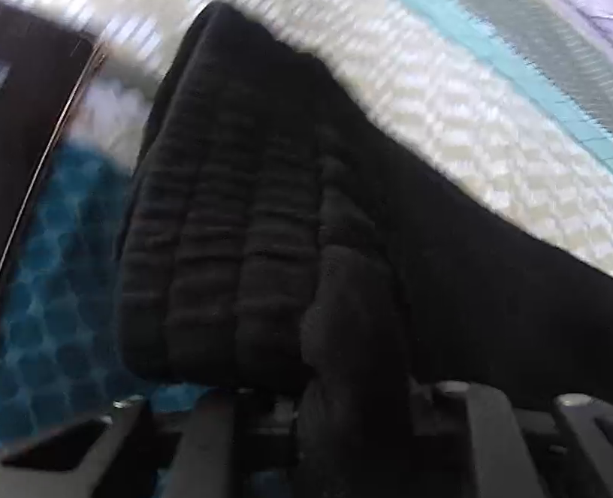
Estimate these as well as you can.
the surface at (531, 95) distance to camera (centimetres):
49.1
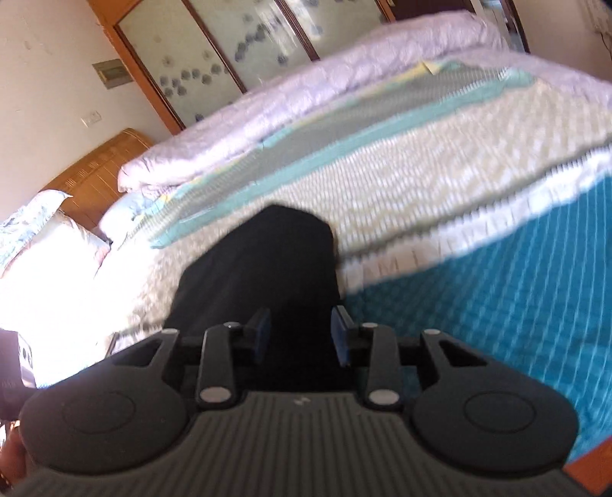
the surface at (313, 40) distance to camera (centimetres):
175.9
